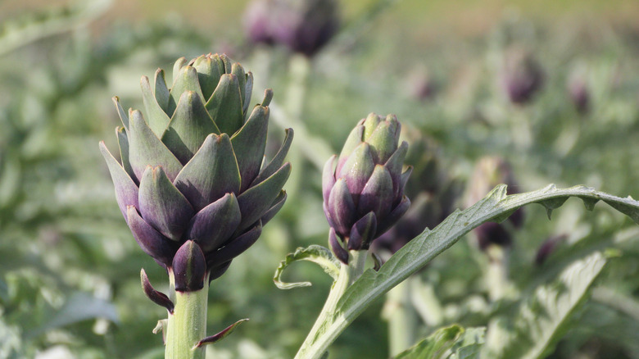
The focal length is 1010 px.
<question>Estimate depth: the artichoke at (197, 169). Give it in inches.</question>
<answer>18.6</answer>
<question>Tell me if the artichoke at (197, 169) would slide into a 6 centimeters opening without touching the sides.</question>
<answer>no</answer>
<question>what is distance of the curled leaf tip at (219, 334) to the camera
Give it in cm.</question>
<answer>49.0</answer>
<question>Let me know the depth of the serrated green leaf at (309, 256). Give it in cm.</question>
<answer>51.5</answer>
